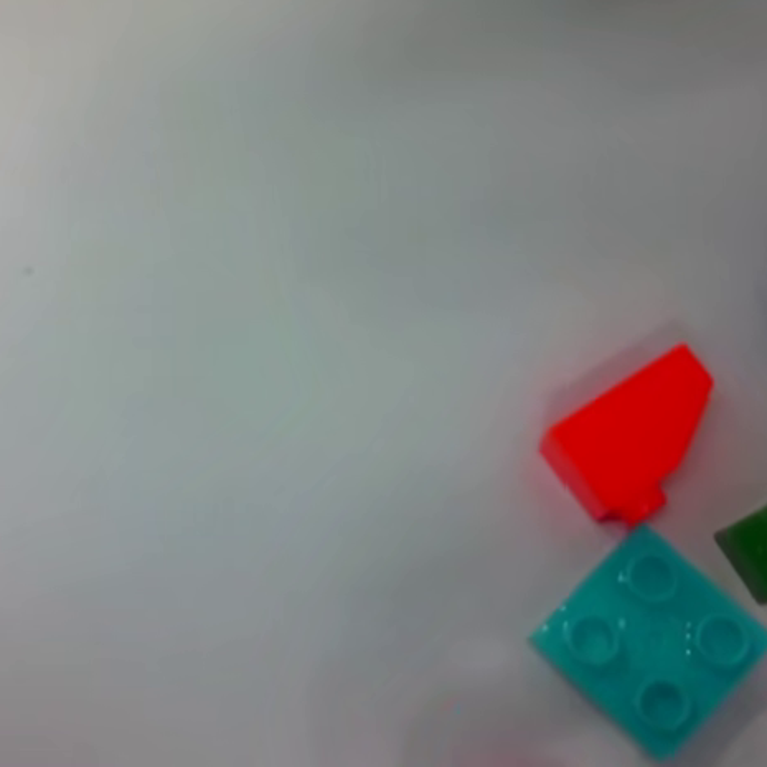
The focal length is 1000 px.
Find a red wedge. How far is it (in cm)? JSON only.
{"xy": [629, 429], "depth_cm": 18.7}
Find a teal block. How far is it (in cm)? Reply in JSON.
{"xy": [654, 637], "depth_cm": 18.2}
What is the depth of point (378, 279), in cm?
21.7
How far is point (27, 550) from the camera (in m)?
0.21
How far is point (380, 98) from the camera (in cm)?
22.9
